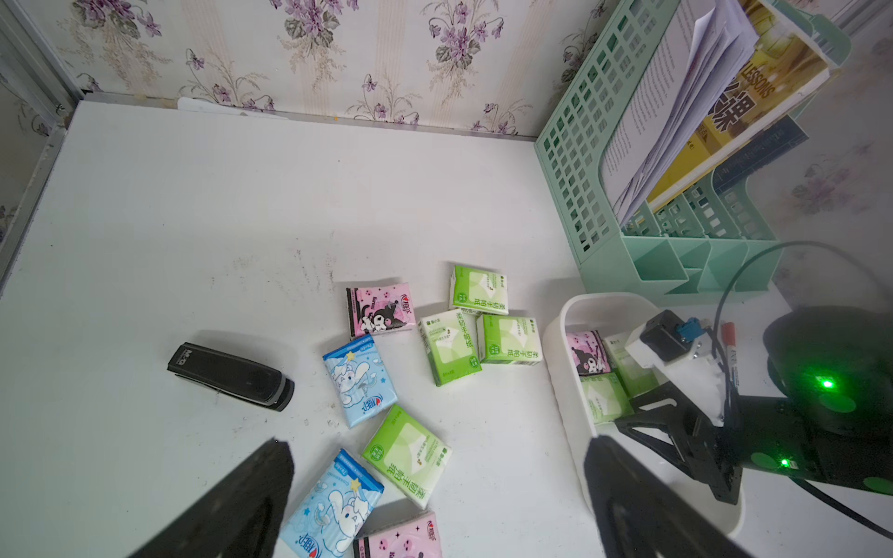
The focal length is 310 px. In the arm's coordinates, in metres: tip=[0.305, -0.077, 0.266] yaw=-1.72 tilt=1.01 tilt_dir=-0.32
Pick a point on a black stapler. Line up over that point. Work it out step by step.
Black stapler: at (232, 376)
Going straight down, the gripper lands at: (376, 461)
Offset right in the image: about -0.135 m
Offset up in the image: about 0.063 m
Image right, in the arm's axes = (cos(yaw), sin(yaw)) = (cos(-1.72), sin(-1.72)) = (-0.149, -0.989)
Image up, in the arm's axes = (-sin(yaw), cos(yaw)) = (0.989, -0.149)
Move = offset right * image right + offset up * image up = -0.135 * (-0.149, -0.989) + 0.063 * (0.989, -0.149) = (0.082, 0.124) m
Goal = tip + move = (0.305, -0.077) + (0.082, 0.124) = (0.387, 0.047) m
Length of the move = sqrt(0.082^2 + 0.124^2) = 0.149 m
Lined up before moving (within 0.02 m)? 0.149 >= 0.02, so no
